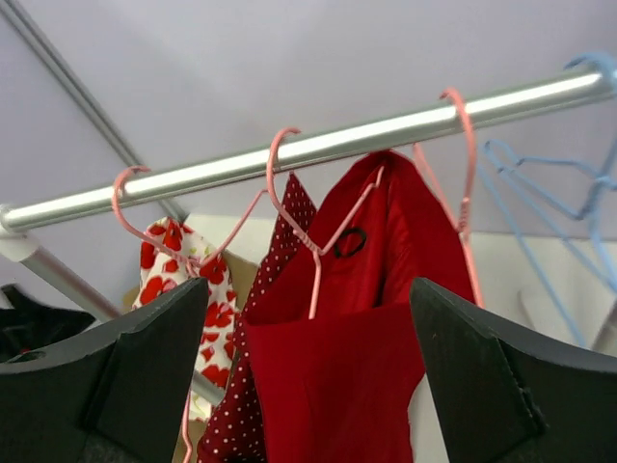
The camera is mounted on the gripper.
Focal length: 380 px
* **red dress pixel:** <328, 386>
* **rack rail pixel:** <318, 145>
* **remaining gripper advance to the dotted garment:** 0.3 inches
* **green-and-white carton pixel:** Not in view
